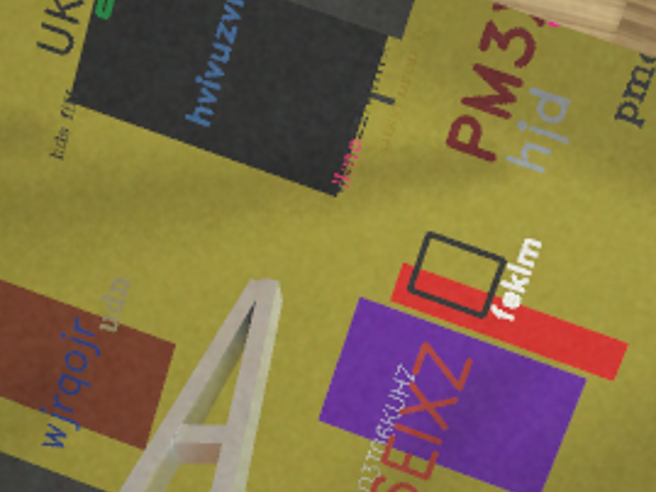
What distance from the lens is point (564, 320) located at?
171 millimetres

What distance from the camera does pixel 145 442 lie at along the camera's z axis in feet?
0.65

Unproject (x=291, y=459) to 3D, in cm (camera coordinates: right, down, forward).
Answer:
(-0.7, 4.5, 19.1)

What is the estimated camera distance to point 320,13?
169 mm

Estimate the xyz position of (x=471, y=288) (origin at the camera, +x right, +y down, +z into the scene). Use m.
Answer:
(0.029, 0.009, 0.174)

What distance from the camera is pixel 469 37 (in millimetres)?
164

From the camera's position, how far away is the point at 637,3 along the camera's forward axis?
18.8 cm

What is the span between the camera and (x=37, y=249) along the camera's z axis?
19.4 centimetres

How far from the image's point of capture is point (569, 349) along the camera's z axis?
17.2cm

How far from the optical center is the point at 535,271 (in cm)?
17.0

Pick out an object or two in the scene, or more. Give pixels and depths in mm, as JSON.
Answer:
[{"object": "book", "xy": [435, 276], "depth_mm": 175}]
